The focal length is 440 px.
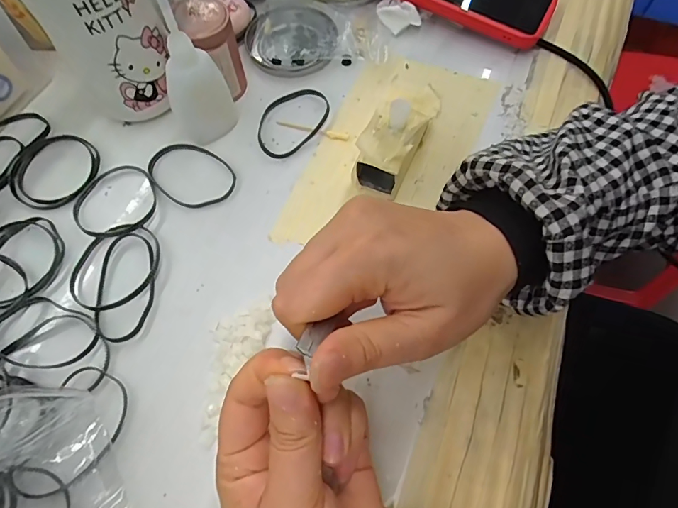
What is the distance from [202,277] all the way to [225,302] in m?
0.03

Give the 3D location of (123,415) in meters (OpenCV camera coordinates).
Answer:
(-0.124, 0.092, 0.250)

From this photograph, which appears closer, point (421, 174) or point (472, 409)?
point (472, 409)

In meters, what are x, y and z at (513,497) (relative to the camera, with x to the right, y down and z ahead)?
(0.092, 0.128, 0.231)

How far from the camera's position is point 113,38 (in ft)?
0.93

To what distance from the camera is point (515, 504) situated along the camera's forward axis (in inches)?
9.04

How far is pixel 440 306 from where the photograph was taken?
18.3cm

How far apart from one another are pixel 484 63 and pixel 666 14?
713mm

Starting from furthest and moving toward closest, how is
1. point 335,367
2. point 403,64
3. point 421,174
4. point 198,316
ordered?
1. point 403,64
2. point 421,174
3. point 198,316
4. point 335,367

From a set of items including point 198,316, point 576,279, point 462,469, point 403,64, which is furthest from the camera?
point 403,64

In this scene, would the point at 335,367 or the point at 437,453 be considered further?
the point at 437,453

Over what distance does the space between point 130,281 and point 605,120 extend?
314 mm

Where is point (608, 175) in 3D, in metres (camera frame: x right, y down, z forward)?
(0.148, -0.043, 0.240)

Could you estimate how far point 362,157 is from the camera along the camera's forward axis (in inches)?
11.35

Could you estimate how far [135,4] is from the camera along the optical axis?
0.28 meters

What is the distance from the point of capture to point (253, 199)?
319mm

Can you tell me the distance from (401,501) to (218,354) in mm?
133

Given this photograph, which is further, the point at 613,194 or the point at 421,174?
the point at 421,174

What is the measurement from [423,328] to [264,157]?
208 millimetres

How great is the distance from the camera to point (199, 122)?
32.5 cm

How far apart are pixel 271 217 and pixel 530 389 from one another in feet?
0.66

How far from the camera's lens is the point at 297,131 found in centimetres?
34.3

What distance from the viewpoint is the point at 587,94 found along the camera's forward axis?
35.4cm
